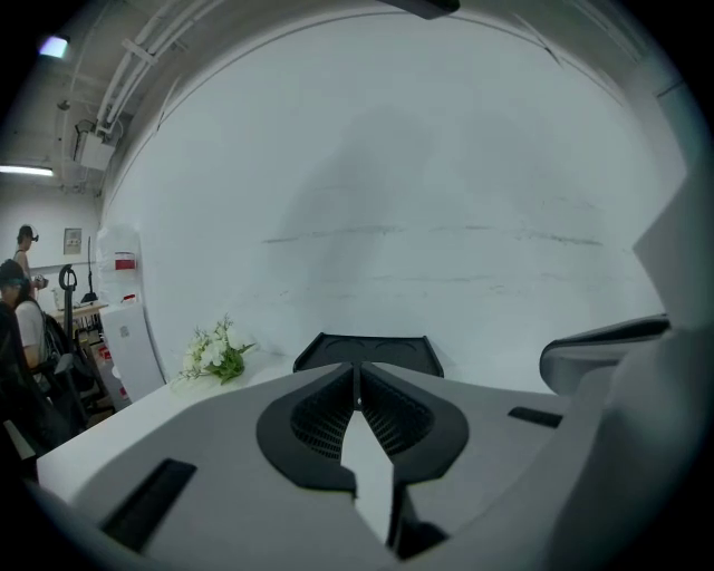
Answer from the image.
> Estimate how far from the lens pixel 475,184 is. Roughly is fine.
28 cm
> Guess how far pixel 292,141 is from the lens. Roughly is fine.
33 cm
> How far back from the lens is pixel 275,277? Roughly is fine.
38 cm
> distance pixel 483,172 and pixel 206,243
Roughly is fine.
76 cm
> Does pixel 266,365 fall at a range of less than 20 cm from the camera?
no
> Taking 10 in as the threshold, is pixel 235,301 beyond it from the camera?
yes
